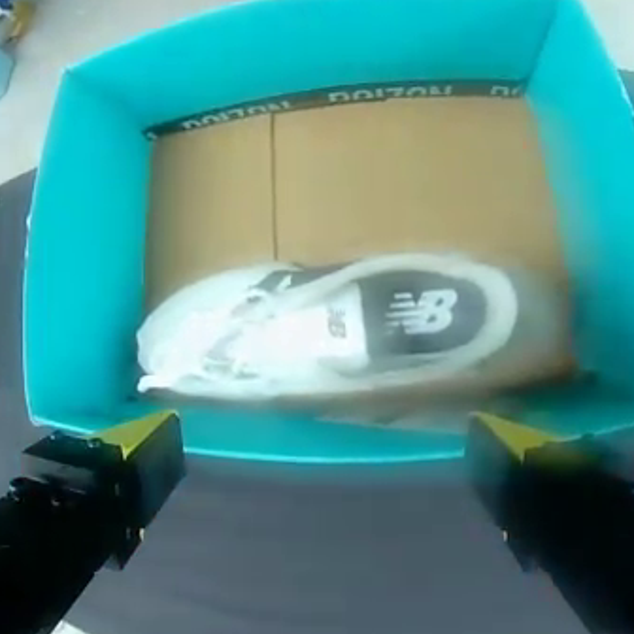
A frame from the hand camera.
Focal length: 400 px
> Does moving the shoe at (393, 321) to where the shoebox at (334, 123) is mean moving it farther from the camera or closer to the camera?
Farther
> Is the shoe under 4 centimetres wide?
No
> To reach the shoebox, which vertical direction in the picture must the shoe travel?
Up
